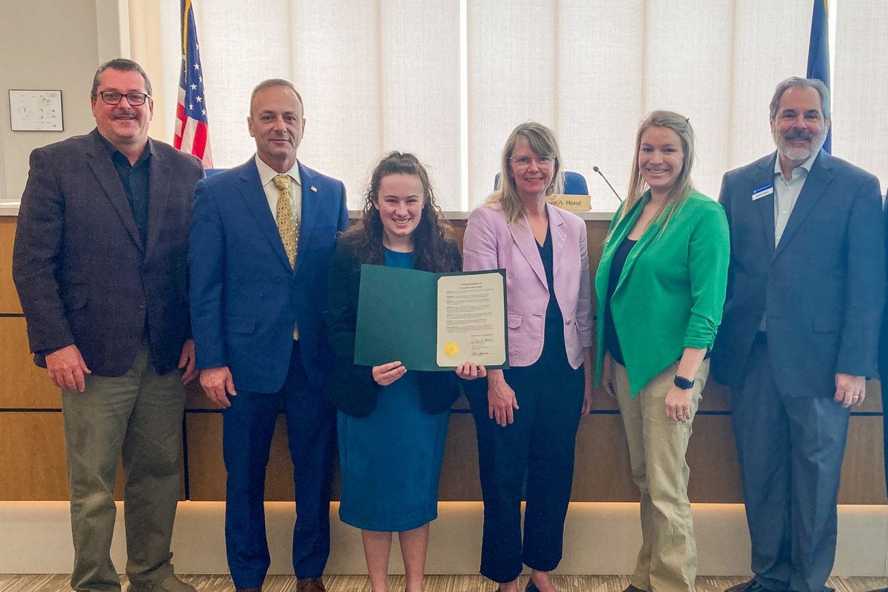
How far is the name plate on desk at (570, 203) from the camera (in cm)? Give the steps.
Endpoints: (549, 202), (590, 203)
True size ≈ 16.5 cm
Apparent size = sqrt((590 - 549)^2 + (203 - 202)^2) = 41 px
Focal length ≈ 680 px
Distance = focal length * true size / apparent size = 680 * 16.5 / 41 = 273.7 cm
